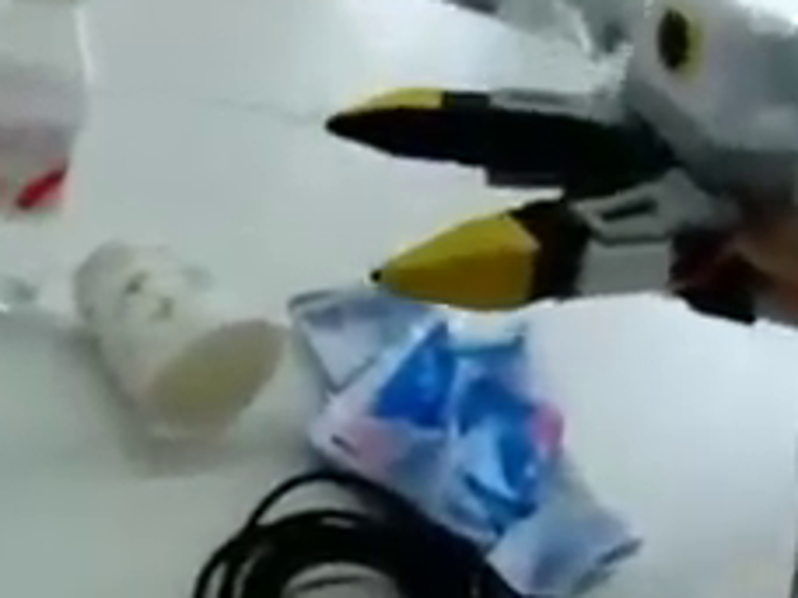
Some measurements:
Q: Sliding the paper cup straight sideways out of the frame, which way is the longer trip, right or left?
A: right
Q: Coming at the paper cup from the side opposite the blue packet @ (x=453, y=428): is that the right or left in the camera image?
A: left
